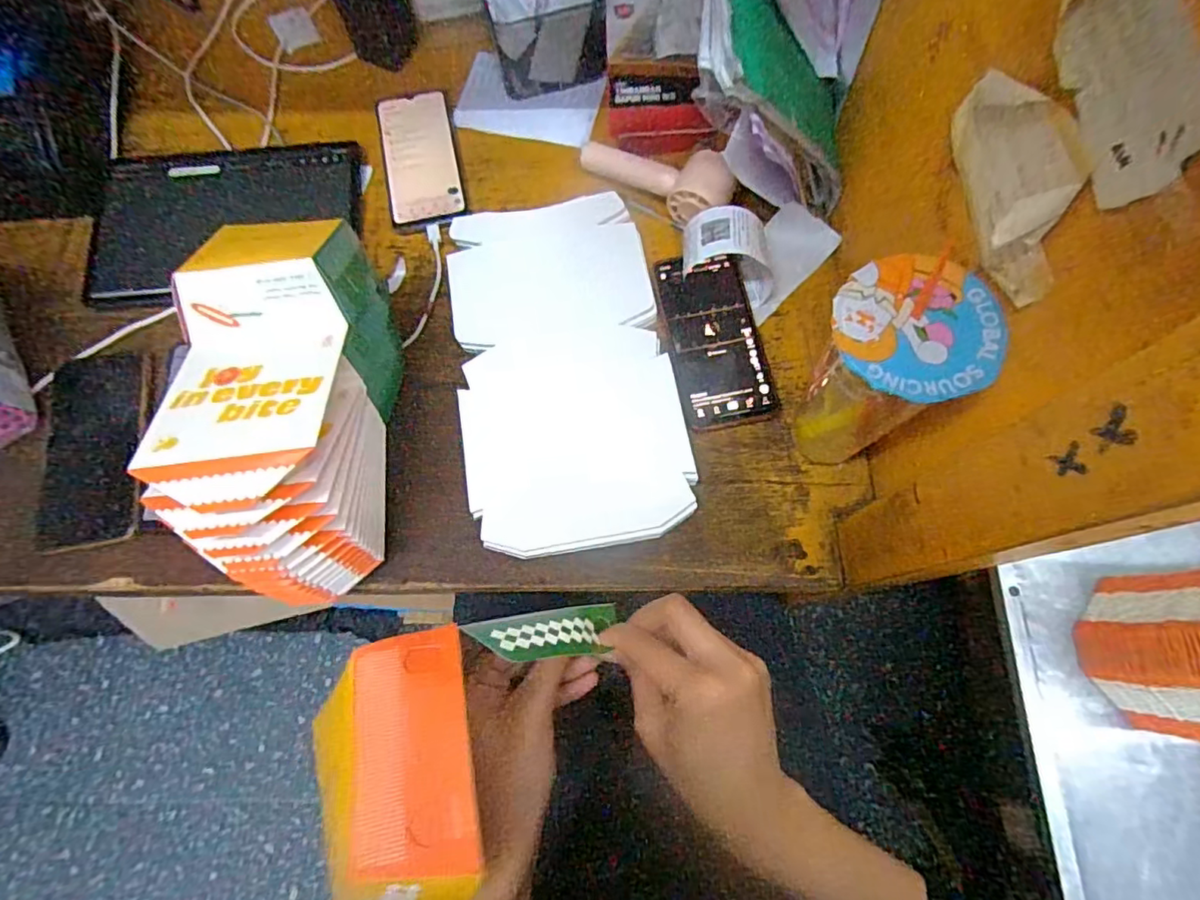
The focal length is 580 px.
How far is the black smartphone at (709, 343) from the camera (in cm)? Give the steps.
Edges: (678, 258), (726, 425)
Physical span across the view ≈ 15.2 cm
Apparent span = √((726 − 678)² + (425 − 258)²) = 174 px
Distance from the camera = focal length × physical span ÷ apparent span = 580 × 15.2 ÷ 174 = 50.7 cm
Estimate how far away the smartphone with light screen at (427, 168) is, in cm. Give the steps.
Edges: (410, 95), (431, 223)
Physical span across the view ≈ 13.0 cm
Apparent span = √((431 − 410)² + (223 − 95)²) = 130 px
Distance from the camera = focal length × physical span ÷ apparent span = 580 × 13.0 ÷ 130 = 58.0 cm
